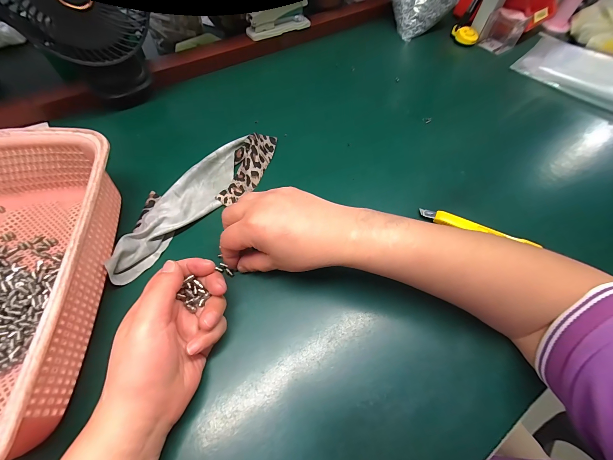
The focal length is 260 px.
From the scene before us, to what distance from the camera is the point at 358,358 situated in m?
0.233

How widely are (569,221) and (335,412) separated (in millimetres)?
659

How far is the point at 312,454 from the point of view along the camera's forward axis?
197 mm

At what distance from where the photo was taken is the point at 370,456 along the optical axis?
196 mm

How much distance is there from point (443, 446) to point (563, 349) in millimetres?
112

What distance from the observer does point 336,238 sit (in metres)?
0.208

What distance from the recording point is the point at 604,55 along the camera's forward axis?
0.542 m

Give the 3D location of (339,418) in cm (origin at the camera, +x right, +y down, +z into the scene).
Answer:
(2.6, 15.1, 20.9)

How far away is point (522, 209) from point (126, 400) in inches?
35.53

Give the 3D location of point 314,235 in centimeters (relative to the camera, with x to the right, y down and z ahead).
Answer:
(0.7, 0.4, 20.8)

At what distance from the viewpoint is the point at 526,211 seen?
69.9 cm

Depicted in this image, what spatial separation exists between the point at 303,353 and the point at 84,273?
0.650ft

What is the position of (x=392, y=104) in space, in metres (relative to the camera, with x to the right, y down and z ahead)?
(0.245, -0.353, 0.742)

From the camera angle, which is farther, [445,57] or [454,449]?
[445,57]

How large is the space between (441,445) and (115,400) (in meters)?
0.231

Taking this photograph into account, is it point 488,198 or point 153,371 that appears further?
point 488,198

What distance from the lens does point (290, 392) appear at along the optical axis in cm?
21.8

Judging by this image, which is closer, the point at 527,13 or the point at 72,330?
the point at 72,330

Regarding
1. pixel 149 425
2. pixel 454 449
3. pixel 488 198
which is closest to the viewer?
pixel 149 425

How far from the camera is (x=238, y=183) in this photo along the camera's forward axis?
1.104 ft

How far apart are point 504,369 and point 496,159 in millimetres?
704

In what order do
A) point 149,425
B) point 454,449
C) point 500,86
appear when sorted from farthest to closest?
point 500,86 > point 454,449 > point 149,425

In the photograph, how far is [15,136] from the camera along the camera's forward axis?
0.262 meters
